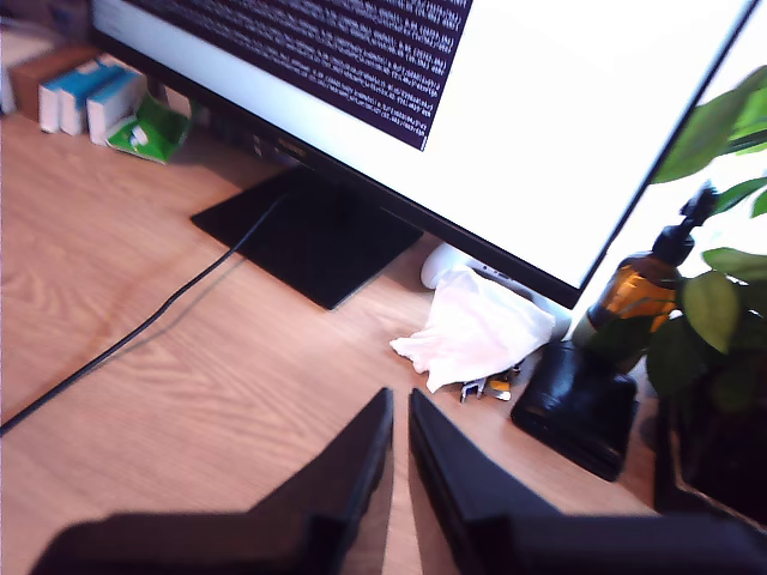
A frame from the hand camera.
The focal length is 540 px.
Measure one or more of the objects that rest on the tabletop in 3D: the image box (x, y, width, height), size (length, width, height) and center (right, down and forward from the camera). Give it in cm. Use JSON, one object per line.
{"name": "black leather wallet", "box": [511, 341, 125, 141], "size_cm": [9.9, 9.3, 2.7], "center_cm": [17.0, 10.4, 47.7]}

